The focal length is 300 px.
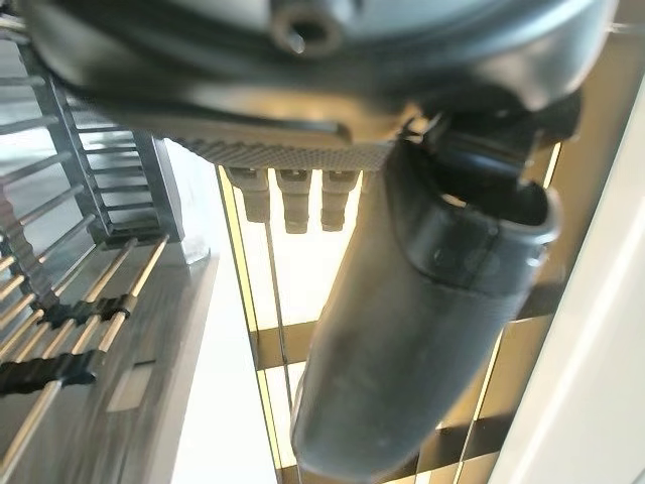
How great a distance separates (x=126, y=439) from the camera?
21.0 cm

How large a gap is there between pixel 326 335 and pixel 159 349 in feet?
0.909

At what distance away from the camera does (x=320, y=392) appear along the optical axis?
0.076 meters

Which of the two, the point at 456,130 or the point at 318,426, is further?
the point at 318,426

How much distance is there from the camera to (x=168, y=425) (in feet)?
0.749

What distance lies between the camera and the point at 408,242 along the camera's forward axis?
0.053m

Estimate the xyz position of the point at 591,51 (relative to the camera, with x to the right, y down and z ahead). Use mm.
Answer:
(40, -32, 47)

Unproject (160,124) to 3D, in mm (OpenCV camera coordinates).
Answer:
(-32, -24, 56)

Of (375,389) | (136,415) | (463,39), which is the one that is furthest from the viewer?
(136,415)

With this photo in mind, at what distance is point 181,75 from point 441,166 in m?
0.045

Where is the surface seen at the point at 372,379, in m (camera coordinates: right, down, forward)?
(0.008, 0.027, 0.067)

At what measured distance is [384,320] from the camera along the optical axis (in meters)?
0.061

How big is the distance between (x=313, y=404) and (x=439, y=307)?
0.045 meters

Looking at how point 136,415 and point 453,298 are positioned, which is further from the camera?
point 136,415

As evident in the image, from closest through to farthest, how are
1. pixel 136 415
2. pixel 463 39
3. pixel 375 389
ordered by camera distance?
pixel 463 39
pixel 375 389
pixel 136 415

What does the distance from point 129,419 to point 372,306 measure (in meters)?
0.249

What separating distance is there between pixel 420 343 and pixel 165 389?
26.2cm

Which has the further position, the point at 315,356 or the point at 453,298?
the point at 315,356

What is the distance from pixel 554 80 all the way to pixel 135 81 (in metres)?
0.065

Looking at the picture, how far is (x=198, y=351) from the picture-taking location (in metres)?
0.295

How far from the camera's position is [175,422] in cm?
23.1

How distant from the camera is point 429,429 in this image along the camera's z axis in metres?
0.076

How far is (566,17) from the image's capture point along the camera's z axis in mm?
42
